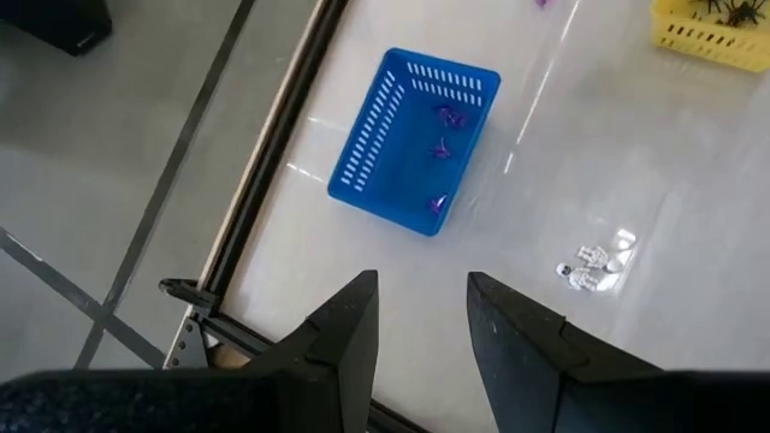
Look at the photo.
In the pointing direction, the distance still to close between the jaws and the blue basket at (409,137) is 31.2 centimeters.
